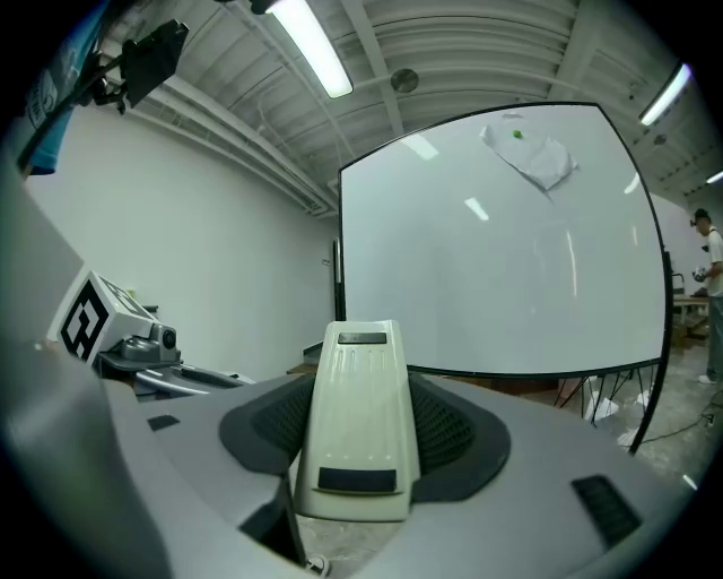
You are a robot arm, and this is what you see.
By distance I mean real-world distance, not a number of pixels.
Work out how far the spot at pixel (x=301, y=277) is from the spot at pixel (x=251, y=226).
1.03 m
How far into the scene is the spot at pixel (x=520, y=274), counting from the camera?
0.37 m
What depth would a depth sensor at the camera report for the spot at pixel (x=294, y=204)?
2.39 m
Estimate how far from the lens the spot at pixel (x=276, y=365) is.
1.91 m
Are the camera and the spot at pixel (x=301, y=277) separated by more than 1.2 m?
yes
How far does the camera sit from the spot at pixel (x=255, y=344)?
1.69 m
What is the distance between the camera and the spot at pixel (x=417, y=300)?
0.54 m
